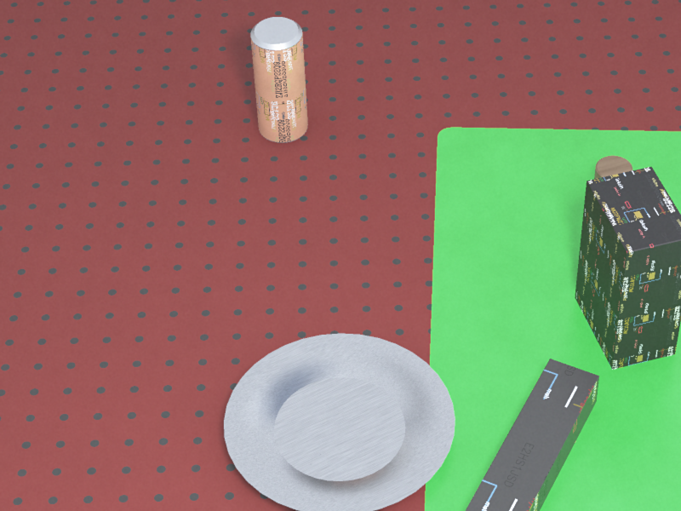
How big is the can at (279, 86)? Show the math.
True span ≈ 13.9 cm
Opposite edges: (275, 17), (283, 143)
Apparent span = sqrt((283 - 275)^2 + (143 - 17)^2) = 126 px
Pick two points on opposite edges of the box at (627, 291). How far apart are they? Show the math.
True span ≈ 18.3 cm
Opposite edges: (627, 172), (627, 365)
Apparent span = 365 - 172 = 193 px
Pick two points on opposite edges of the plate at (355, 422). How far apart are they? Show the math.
True span ≈ 20.7 cm
Opposite edges: (224, 422), (454, 422)
Apparent span = 454 - 224 = 230 px
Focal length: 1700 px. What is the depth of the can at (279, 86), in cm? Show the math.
Depth = focal length * true span / apparent span = 1700 * 13.9 / 126 = 187.5 cm
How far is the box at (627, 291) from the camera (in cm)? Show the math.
Depth = focal length * true span / apparent span = 1700 * 18.3 / 193 = 161.2 cm
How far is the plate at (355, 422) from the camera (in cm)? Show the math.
Depth = focal length * true span / apparent span = 1700 * 20.7 / 230 = 153.0 cm
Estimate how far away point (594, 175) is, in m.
1.750
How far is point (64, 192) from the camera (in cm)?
177.0
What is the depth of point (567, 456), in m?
1.508
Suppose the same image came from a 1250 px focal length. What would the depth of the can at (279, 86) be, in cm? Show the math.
Depth = focal length * true span / apparent span = 1250 * 13.9 / 126 = 137.9 cm
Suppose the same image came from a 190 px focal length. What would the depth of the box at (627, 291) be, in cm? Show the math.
Depth = focal length * true span / apparent span = 190 * 18.3 / 193 = 18.0 cm
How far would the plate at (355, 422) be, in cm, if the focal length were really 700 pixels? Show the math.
Depth = focal length * true span / apparent span = 700 * 20.7 / 230 = 63.0 cm
